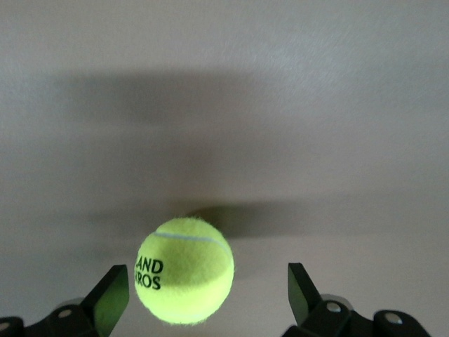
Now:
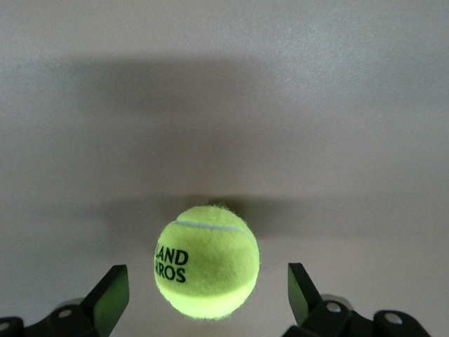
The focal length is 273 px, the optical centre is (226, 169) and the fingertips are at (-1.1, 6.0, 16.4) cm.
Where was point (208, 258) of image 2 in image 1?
[181, 267]
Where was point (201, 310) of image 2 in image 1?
[177, 316]
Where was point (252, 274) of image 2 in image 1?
[224, 281]
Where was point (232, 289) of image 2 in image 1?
[204, 296]
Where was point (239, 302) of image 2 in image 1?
[214, 308]
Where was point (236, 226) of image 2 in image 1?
[209, 236]
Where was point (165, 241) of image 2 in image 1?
[144, 251]
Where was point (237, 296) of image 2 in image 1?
[210, 302]
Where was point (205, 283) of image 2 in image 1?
[179, 290]
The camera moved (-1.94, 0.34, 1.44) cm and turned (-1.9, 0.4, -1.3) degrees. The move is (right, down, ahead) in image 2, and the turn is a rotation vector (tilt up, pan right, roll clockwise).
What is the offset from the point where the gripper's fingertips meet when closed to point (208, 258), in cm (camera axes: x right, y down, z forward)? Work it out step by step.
Match in image 1: (181, 267)
Lens distortion: small
Corrected for the turn = (181, 267) rotated by (1.9, -0.4, 1.3) degrees = (177, 256)
Disparity in x = 177 − 208 = -31 px
Pixels from centre = 177 − 226 = -49 px
Depth = (focal length × move right − pixels from centre × move ahead) ÷ disparity = (273 × (-1.94) − (-49) × 1.44) ÷ (-31) = (-529.62 − (-70.56)) ÷ (-31) = -459.06 ÷ (-31) = 14.8 cm
Right of the camera = (x − centre x) × depth ÷ focal length = (208 − 226) × 14.8 ÷ 273 = -1.0 cm
Down from the camera = (y − centre y) × depth ÷ focal length = (258 − 169) × 14.8 ÷ 273 = 4.8 cm
Offset = (right, down, depth) − fingertips = (-1.0, 4.8, 14.8) − (-1.1, 6.0, 16.4) = (0.1, -1.2, -1.6) cm
Between the fingers? maybe
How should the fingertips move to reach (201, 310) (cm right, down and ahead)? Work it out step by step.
Match in image 1: (177, 316)
Lens distortion: small
Corrected for the turn = (177, 316) rotated by (1.9, -0.4, 1.3) degrees = (173, 304)
Disparity in x = 173 − 201 = -28 px
Pixels from centre = 173 − 226 = -53 px
Depth = (focal length × move right − pixels from centre × move ahead) ÷ disparity = (273 × (-1.94) − (-53) × 1.44) ÷ (-28) = (-529.62 − (-76.32)) ÷ (-28) = -453.3 ÷ (-28) = 16.2 cm
Right of the camera = (x − centre x) × depth ÷ focal length = (201 − 226) × 16.2 ÷ 273 = -1.5 cm
Down from the camera = (y − centre y) × depth ÷ focal length = (310 − 169) × 16.2 ÷ 273 = 8.4 cm
Offset = (right, down, depth) − fingertips = (-1.5, 8.4, 16.2) − (-1.1, 6.0, 16.4) = (-0.4, 2.4, -0.2) cm
Between the fingers? no
